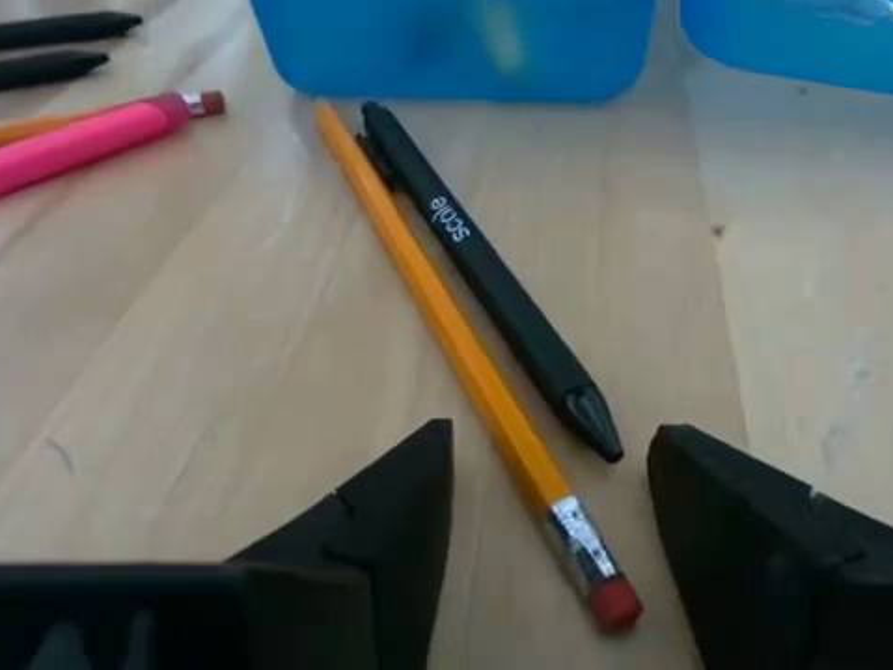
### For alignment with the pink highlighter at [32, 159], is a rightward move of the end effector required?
nope

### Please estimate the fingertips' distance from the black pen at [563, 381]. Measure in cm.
1.2

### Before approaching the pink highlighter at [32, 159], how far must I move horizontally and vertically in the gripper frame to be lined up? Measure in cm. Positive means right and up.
-13.6, 4.4

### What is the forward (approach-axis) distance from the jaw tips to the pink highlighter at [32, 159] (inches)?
2.9

